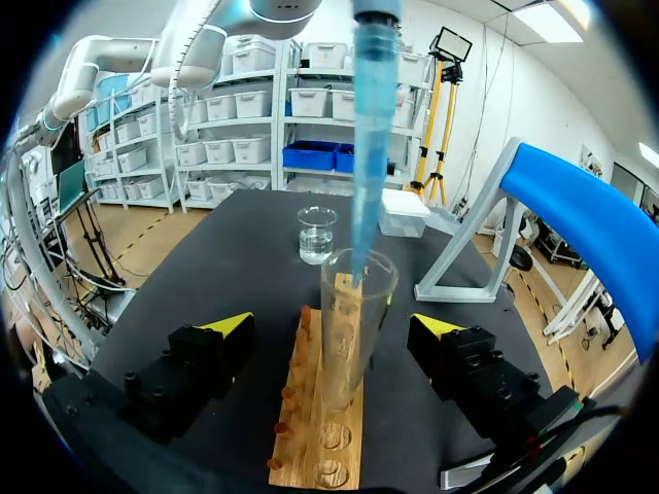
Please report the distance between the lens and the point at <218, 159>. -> It's roughly 68in from the lens.
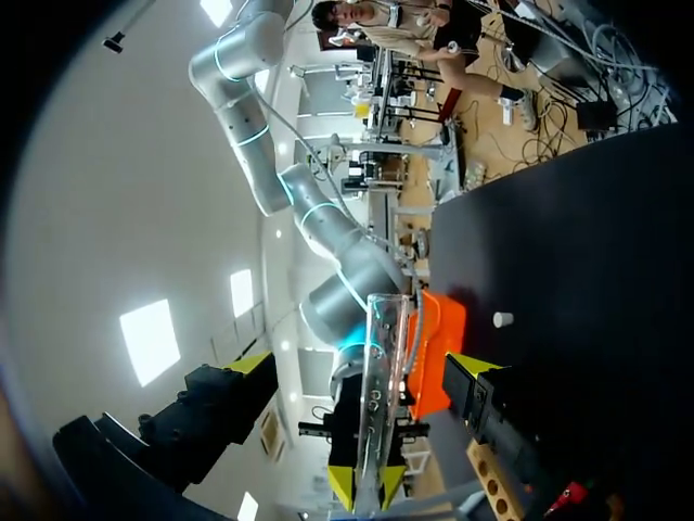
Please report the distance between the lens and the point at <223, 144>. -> It's roughly 87in from the lens.
